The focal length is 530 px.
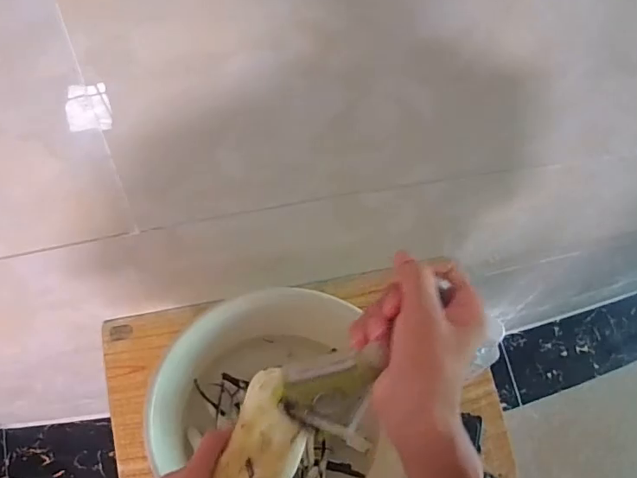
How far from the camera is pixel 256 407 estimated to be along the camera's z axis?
0.394 m

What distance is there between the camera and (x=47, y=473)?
53.26 inches

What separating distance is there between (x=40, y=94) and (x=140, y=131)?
10.4 cm

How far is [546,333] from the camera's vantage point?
1817 mm

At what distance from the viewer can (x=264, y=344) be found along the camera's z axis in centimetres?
76.7

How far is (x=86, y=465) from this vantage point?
1380mm

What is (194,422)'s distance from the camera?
0.734 metres

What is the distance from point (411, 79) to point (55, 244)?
1.425 feet

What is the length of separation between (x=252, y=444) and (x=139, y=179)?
295mm

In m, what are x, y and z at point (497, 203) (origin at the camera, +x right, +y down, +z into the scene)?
(0.290, -0.057, 0.824)

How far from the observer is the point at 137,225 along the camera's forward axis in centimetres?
59.4

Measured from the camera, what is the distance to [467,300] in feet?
1.238

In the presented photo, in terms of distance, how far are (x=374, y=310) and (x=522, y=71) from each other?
329 mm

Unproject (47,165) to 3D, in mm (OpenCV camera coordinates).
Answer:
(-255, -73, 457)

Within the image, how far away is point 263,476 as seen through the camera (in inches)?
14.76

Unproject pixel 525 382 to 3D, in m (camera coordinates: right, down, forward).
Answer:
(0.723, 0.476, 1.686)

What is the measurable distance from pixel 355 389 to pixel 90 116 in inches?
12.45

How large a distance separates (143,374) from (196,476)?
440mm
